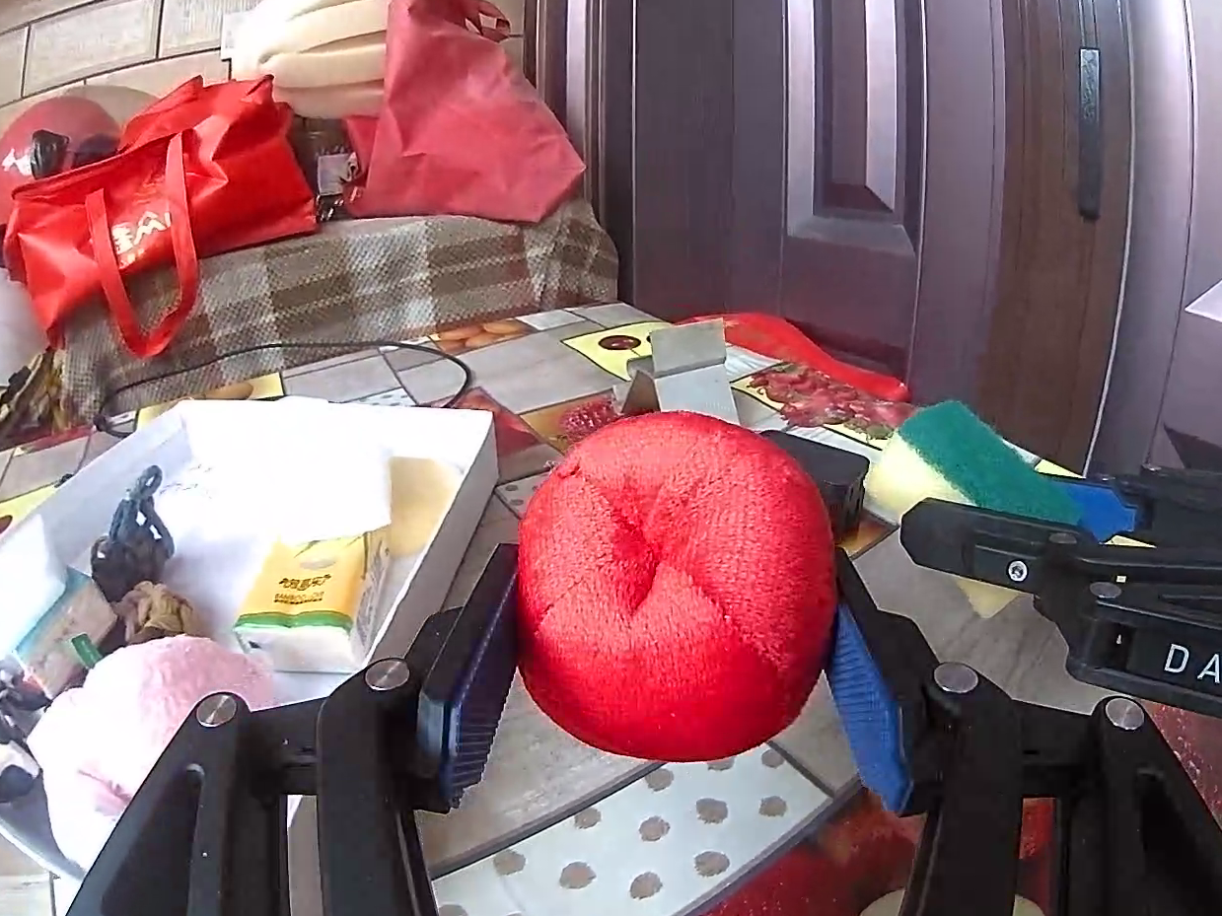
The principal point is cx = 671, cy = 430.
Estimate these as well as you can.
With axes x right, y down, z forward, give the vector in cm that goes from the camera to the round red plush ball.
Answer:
(0.1, 2.7, 9.4)
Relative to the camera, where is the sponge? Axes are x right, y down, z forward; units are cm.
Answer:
(8.7, 1.3, 16.2)
